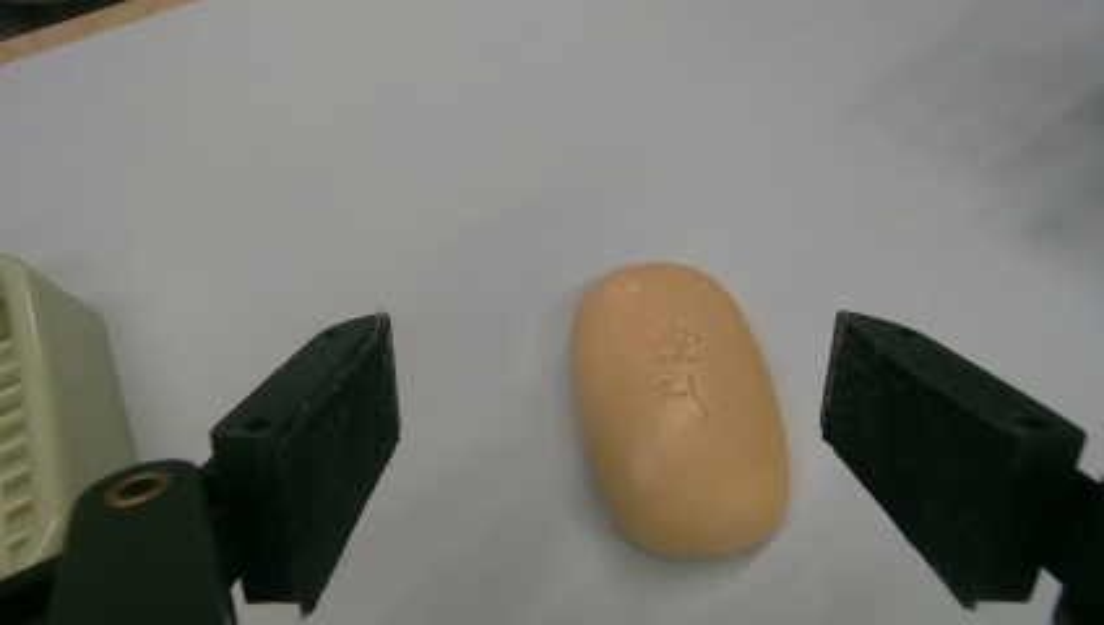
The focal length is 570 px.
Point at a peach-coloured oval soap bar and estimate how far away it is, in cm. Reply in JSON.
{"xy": [683, 436], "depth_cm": 14.7}
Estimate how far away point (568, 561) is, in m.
0.154
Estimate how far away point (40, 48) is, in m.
0.304
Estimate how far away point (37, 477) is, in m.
0.138
